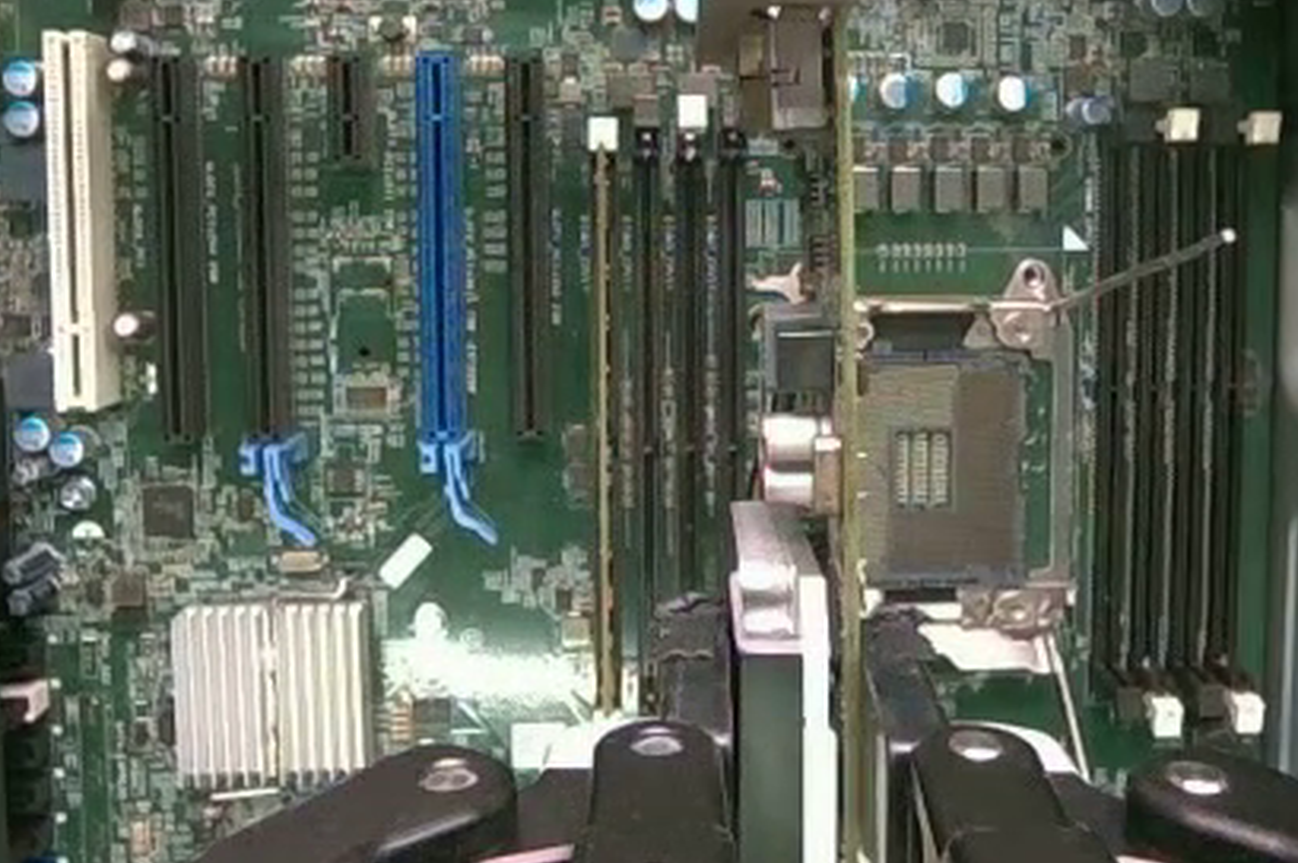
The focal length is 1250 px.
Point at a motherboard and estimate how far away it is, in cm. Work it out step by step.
Pixel: (379, 277)
Endpoints: (11, 393), (1268, 310)
Apparent span = sqrt((1268 - 11)**2 + (393 - 310)**2) = 1260 px
Physical span ~ 30.7 cm
Depth = focal length * physical span / apparent span = 1250 * 30.7 / 1260 = 30.5 cm
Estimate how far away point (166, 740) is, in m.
0.299
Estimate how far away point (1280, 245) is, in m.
0.316
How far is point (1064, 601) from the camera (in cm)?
31.2
